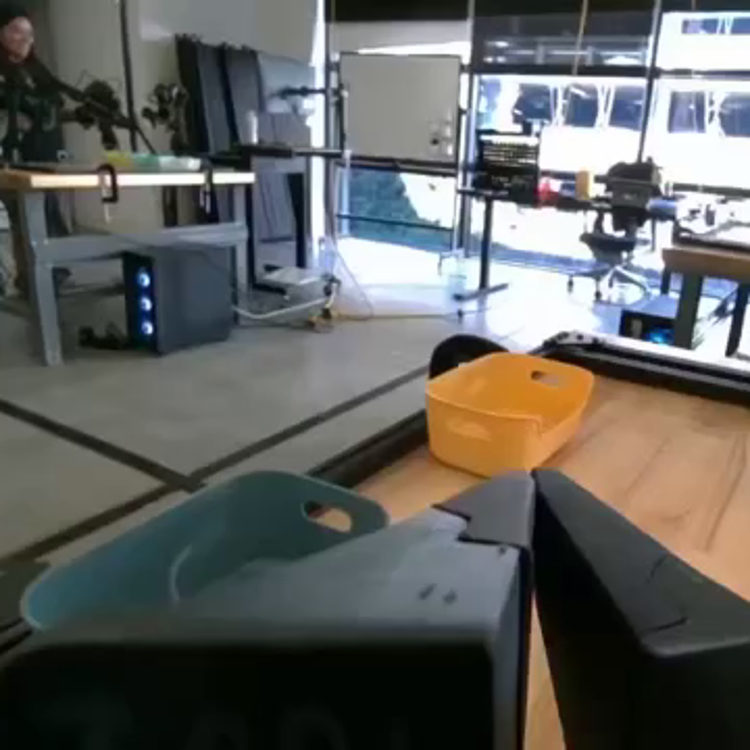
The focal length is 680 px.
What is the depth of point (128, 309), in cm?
325.1
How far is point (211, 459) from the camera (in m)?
2.326
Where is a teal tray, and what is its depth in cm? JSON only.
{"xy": [198, 546], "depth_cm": 35.7}
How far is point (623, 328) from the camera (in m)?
2.885
